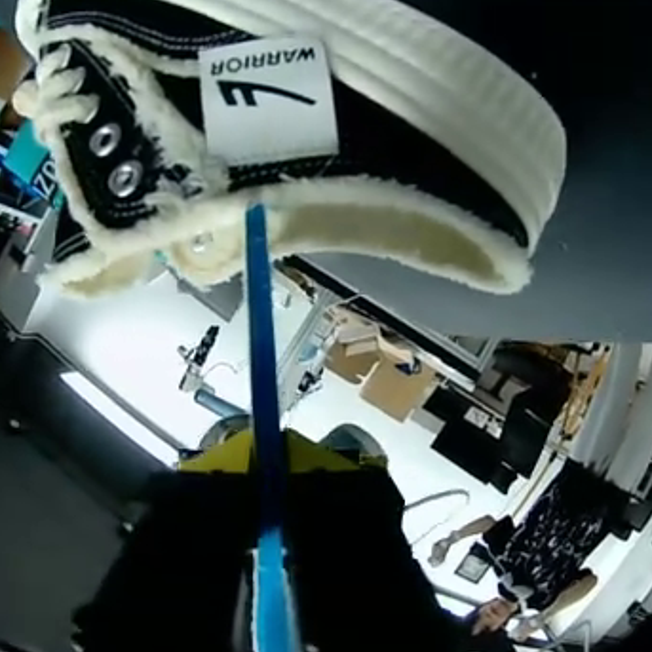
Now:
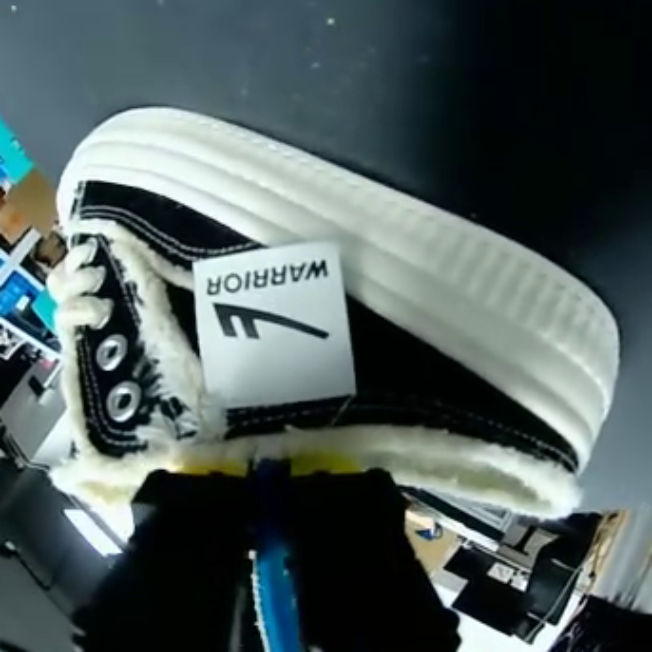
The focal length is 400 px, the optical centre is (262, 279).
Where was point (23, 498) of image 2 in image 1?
[20, 371]
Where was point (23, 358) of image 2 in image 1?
[1, 230]
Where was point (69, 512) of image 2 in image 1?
[64, 375]
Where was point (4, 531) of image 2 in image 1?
[7, 409]
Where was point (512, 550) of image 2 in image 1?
[487, 394]
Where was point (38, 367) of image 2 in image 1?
[18, 235]
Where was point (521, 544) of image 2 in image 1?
[496, 389]
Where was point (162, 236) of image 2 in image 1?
[145, 31]
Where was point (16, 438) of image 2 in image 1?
[4, 312]
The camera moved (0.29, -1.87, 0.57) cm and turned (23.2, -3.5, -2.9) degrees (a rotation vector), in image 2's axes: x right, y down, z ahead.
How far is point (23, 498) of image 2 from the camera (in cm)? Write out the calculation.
Match in image 1: (20, 371)
Lens distortion: too large to triangulate
Depth by eye ≈ 307.8 cm
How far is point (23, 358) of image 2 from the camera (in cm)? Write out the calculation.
Match in image 1: (1, 230)
Lens distortion: too large to triangulate
Depth by eye ≈ 355.4 cm
